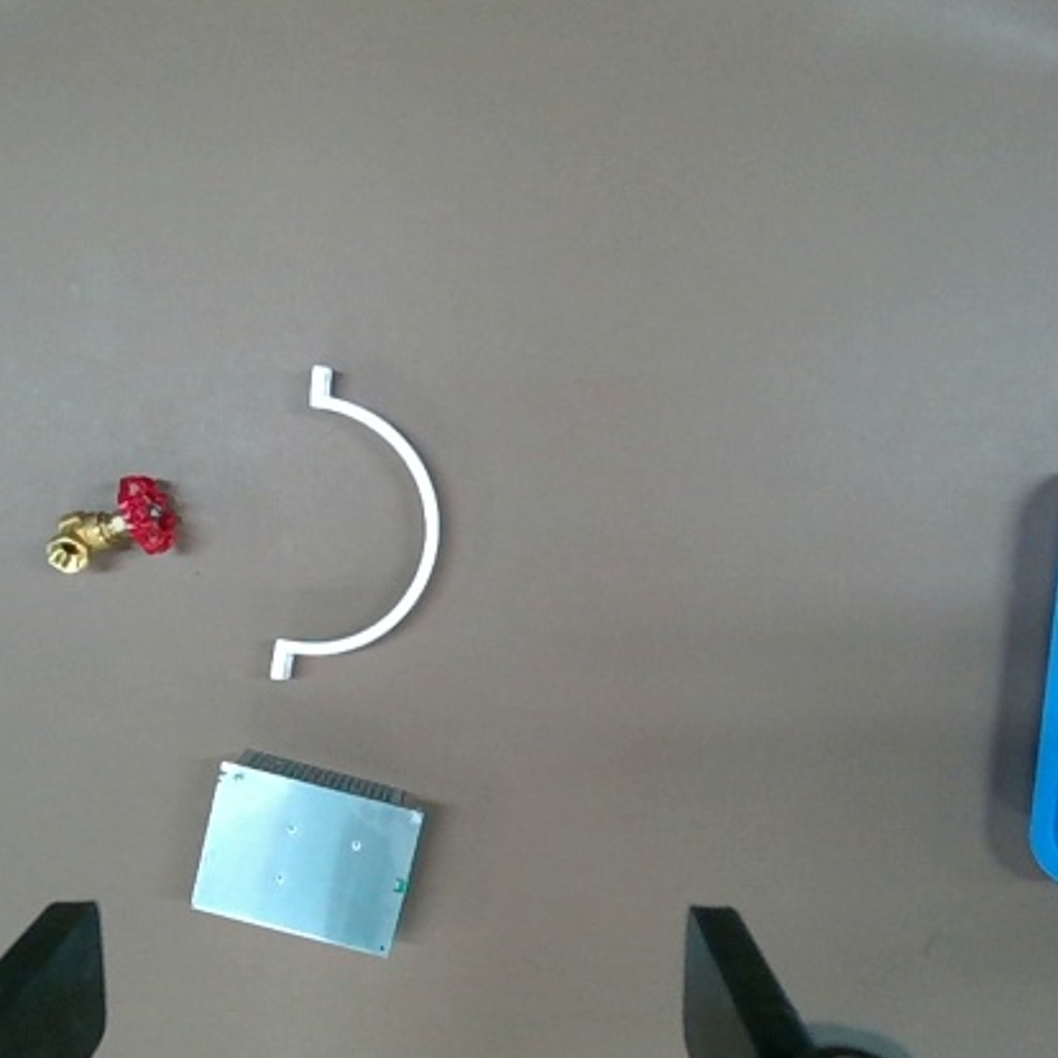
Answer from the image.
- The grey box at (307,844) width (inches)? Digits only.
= 5.2
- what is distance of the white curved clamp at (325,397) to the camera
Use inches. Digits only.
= 24.1
